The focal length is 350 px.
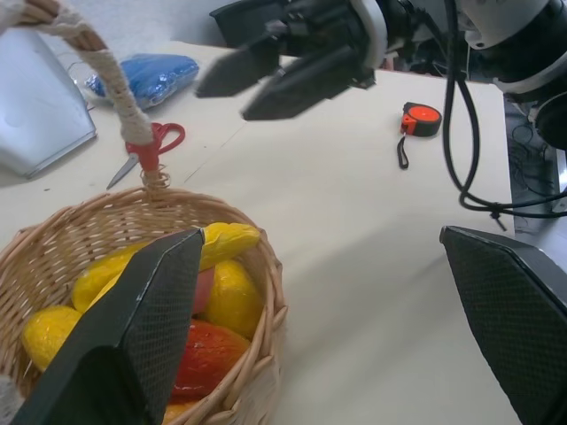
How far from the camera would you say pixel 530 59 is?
0.762 ft

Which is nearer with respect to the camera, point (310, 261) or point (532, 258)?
point (532, 258)

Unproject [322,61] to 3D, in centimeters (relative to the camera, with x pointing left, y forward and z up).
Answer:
(-2.5, 21.0, 9.2)

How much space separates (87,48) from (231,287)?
6.96 inches

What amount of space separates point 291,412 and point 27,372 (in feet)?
0.63

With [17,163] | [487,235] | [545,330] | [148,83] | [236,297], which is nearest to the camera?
[545,330]

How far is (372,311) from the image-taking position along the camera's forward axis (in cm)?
31.3

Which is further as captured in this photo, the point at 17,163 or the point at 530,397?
the point at 17,163

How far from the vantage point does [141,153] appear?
10.05 inches

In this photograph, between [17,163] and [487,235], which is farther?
[17,163]

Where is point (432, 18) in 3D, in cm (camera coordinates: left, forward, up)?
(-9.6, 21.8, 12.4)

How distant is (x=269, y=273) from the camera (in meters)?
0.22

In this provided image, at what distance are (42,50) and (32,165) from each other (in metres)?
0.19

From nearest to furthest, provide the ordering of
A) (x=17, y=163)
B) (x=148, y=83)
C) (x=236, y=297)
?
(x=236, y=297)
(x=17, y=163)
(x=148, y=83)

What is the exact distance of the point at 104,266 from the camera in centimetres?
28.9

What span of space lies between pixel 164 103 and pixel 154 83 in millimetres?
44

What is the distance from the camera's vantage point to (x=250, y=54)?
0.692 feet

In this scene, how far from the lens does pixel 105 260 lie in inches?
11.66

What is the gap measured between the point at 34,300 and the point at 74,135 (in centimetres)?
37.9

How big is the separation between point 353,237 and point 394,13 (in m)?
0.23

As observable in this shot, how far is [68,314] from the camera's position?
0.27m

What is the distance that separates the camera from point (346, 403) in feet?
0.83

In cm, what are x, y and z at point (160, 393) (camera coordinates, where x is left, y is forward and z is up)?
(2.4, 6.9, -3.5)
